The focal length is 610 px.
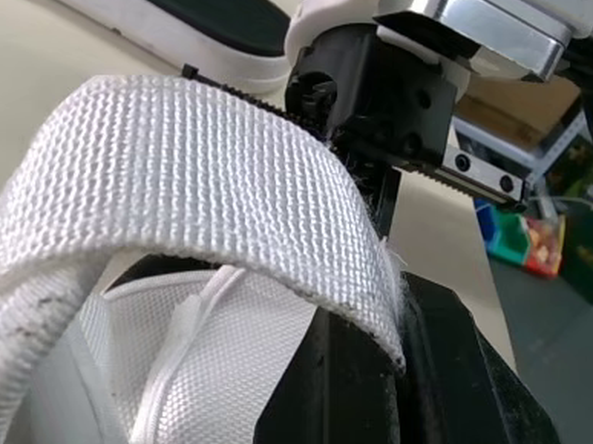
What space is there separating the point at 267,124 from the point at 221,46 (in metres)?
0.239

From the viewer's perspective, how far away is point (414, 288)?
0.080 meters

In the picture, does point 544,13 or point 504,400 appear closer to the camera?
point 504,400

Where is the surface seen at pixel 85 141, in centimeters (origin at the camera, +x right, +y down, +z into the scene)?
(-2.2, -0.9, 6.6)

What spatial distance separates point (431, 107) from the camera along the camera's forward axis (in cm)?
18.0

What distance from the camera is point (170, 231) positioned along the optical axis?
0.196 feet

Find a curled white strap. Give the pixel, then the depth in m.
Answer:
(187, 186), 0.064 m

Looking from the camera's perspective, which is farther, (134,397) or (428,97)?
(428,97)

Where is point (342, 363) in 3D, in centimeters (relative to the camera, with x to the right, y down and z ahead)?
(0.5, 1.6, 6.6)

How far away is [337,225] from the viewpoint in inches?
2.78

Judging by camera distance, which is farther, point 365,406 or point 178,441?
point 178,441

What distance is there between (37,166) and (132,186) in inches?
0.47

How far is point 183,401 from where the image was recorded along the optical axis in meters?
0.113

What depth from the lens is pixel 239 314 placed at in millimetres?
139

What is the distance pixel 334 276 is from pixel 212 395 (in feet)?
0.198

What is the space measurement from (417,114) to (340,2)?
0.040 metres

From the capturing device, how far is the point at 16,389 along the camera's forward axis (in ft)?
0.196

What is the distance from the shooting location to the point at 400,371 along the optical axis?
6.7 cm
